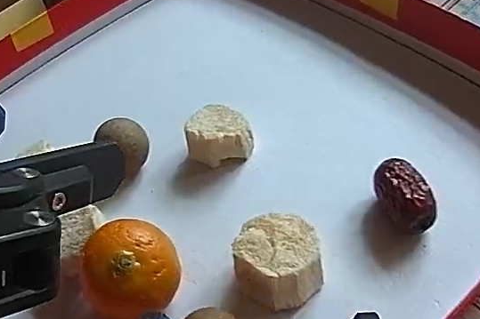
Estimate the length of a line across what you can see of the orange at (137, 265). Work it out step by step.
True size ≈ 3.3 cm
Edge pixels: (84, 292), (174, 247)
Apparent size = √((174 − 84)² + (292 − 247)²) = 101 px
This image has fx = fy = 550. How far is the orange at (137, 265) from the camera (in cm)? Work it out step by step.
Depth = focal length × true size ÷ apparent size = 550 × 3.3 ÷ 101 = 18.0 cm
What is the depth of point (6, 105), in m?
0.28
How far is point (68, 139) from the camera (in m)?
0.25
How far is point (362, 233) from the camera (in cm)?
19.3
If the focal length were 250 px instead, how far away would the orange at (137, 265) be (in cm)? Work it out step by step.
Depth = focal length × true size ÷ apparent size = 250 × 3.3 ÷ 101 = 8.2 cm
